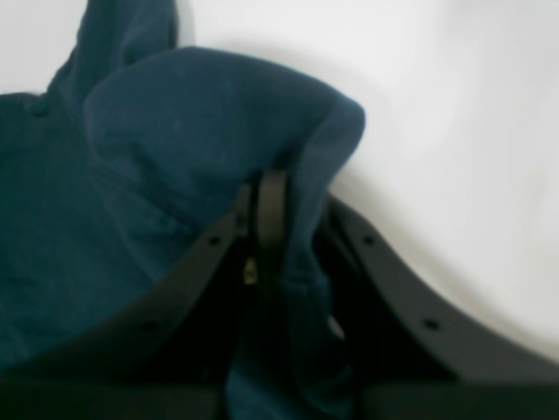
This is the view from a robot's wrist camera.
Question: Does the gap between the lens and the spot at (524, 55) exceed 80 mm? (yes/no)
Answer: Yes.

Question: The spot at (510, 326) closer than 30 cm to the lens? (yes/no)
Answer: Yes.

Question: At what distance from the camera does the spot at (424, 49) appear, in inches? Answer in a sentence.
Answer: The z-distance from the camera to the spot at (424, 49) is 5.1 in.

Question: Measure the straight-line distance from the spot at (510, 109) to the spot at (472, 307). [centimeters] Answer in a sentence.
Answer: The distance from the spot at (510, 109) to the spot at (472, 307) is 7.6 cm.

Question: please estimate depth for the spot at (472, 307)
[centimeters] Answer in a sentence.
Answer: The estimated depth of the spot at (472, 307) from the camera is 11.8 cm.

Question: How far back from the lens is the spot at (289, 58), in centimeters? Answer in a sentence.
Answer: The spot at (289, 58) is at a depth of 15.4 cm.

